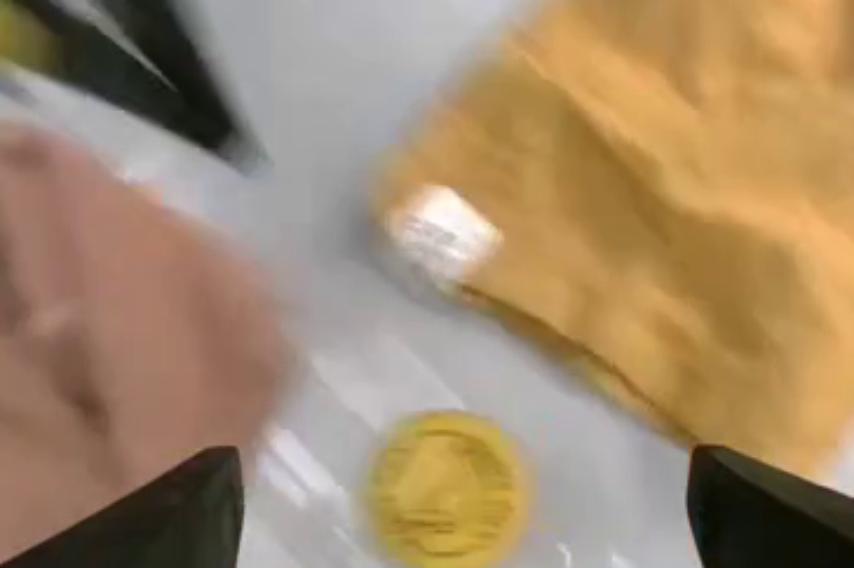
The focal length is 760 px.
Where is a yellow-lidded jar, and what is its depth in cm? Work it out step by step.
Location: (446, 491)
Opposite edges: (368, 470), (526, 517)
Span in the image = sqrt((526 - 368)**2 + (517 - 470)**2) = 165 px
Physical span ~ 7.0 cm
Depth = focal length * physical span / span in the image = 760 * 7.0 / 165 = 32.2 cm
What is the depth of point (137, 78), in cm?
21.2
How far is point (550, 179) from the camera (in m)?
0.339
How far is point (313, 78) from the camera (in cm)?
36.8
